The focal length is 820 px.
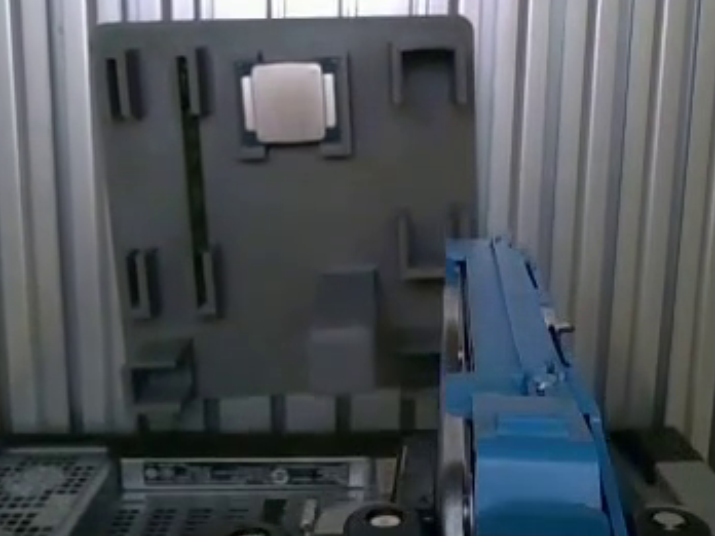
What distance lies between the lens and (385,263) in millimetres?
474

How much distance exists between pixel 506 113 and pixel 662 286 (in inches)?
5.66

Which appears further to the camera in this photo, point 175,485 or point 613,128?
point 175,485

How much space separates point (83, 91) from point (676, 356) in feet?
1.253

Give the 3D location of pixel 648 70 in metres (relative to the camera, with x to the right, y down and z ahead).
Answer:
(0.169, -0.115, 0.452)

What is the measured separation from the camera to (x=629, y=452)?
480 mm

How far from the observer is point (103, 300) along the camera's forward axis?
48.7 centimetres

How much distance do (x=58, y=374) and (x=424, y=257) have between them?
22.4cm

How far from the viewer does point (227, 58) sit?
445mm

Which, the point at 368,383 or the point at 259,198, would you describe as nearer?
the point at 368,383

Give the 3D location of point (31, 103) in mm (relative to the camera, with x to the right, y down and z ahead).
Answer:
(-177, -91, 461)

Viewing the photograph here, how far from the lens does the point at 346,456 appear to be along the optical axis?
0.491 meters

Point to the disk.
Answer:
[510, 401]

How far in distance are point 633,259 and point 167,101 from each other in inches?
11.19

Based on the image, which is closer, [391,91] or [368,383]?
[368,383]

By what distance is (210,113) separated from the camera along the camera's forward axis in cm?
45.0

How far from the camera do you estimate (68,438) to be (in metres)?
0.502

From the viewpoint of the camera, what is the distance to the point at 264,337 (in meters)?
0.486
